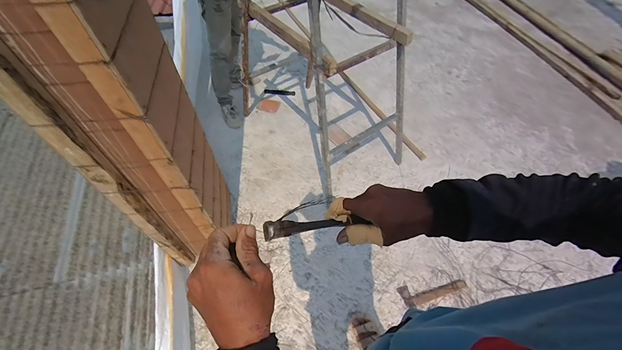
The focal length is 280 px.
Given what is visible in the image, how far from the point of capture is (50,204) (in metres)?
2.190

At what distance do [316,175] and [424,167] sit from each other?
665 millimetres

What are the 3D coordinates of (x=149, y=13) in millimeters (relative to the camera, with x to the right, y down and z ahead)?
(-477, -473, 830)

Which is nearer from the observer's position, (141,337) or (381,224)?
(381,224)

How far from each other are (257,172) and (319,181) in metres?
0.388

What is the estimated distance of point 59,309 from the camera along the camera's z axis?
1803mm

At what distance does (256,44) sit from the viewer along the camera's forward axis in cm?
251.5

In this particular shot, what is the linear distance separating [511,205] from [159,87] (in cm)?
91.4

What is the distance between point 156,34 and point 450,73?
2197mm

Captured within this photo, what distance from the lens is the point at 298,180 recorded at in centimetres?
166.6

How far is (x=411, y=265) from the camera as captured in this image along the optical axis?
1.390m

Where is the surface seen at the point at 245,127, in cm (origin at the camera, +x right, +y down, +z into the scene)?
(-46.2, -33.3, 198.1)

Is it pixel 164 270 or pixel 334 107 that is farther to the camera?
pixel 334 107

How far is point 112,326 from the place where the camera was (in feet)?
5.701

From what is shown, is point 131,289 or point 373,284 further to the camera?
point 131,289

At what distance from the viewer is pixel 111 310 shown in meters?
1.782

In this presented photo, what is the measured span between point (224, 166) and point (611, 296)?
177.2cm

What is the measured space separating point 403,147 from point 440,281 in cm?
82.0

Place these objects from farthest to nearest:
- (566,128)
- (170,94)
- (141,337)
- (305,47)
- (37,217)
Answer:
(37,217) > (566,128) > (141,337) > (305,47) > (170,94)

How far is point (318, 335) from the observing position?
1.227 m

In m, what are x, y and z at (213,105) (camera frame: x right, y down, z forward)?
(-0.725, -0.520, 2.107)

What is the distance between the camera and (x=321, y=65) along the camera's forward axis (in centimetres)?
106.8

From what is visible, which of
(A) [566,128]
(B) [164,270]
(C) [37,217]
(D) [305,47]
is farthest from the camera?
(C) [37,217]
